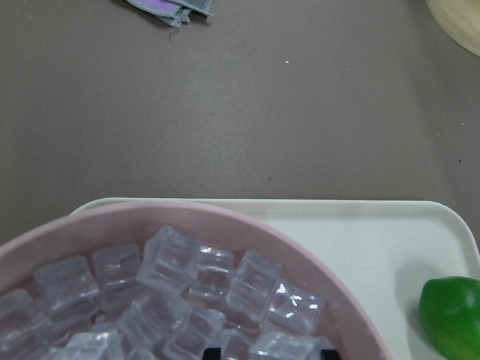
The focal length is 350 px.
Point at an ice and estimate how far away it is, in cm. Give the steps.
Position in the image: (167, 270)
Edge pixels: (162, 291), (179, 231)
Apparent size = sqrt((179 - 162)^2 + (291 - 231)^2) = 62 px
Actual size: about 2.8 cm
Distance = focal length * actual size / apparent size = 350 * 2.8 / 62 = 15.8 cm
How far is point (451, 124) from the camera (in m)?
0.338
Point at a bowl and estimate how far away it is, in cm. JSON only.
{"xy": [82, 232], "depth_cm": 15.1}
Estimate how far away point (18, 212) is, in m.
0.232
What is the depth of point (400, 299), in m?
0.256
